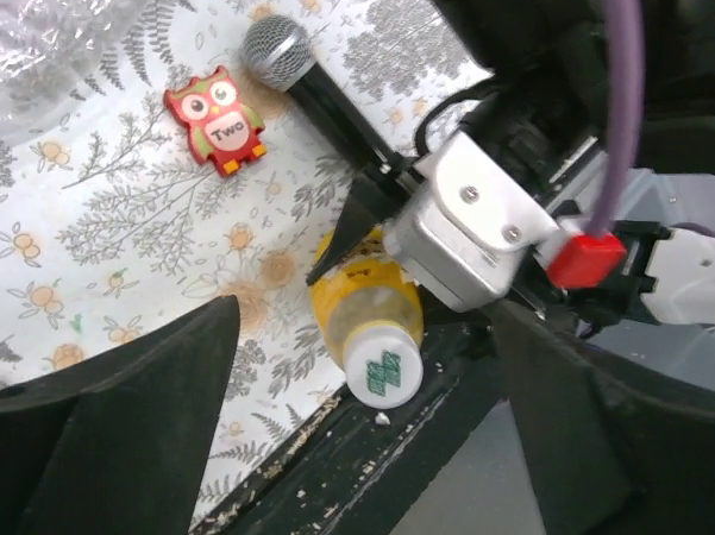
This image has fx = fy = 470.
which direction should the gripper slide sideways so it gets farther from the red owl sticker? Format: JSON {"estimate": "right"}
To get to the red owl sticker in this view, which way must the bottle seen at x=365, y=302 slide, left or right? Format: JSON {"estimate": "left"}
Imagine the robot picked up the red owl sticker and placed it at the bottle. Would it have moved the object closer to the camera or farther from the camera? Format: JSON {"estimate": "closer"}
Horizontally speaking, would a leftward step take the gripper away from the microphone? Format: JSON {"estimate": false}
In the direction the gripper is pointing, would moving 10 centimetres take the fingertips beyond the microphone? Format: JSON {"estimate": false}
To head to the microphone, should the bottle move down or up in the image? Format: JSON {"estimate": "up"}
